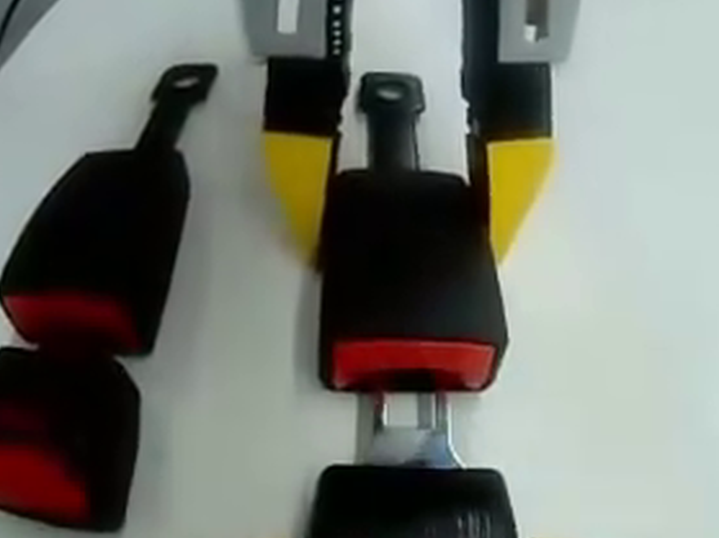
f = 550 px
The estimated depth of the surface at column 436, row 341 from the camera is 14 cm.
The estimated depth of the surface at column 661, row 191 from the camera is 22 cm.
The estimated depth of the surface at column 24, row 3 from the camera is 29 cm.
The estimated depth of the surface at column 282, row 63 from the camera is 15 cm.
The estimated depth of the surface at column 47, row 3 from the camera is 30 cm.
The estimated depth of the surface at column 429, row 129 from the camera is 23 cm.
